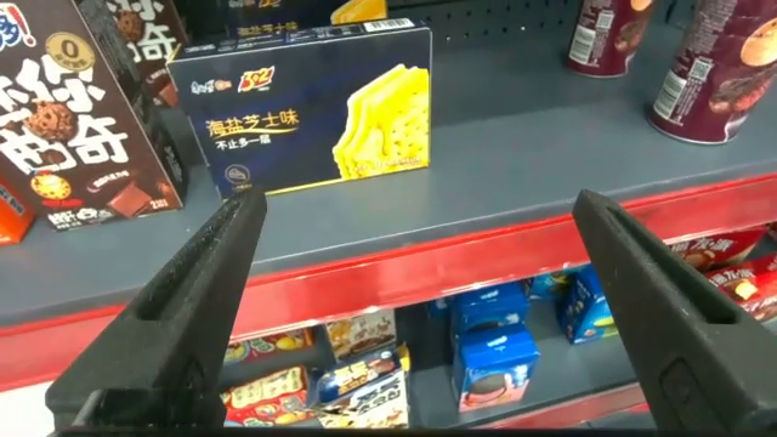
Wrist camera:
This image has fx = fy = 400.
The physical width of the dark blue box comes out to 10.3 cm.
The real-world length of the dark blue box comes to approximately 15.5 cm.
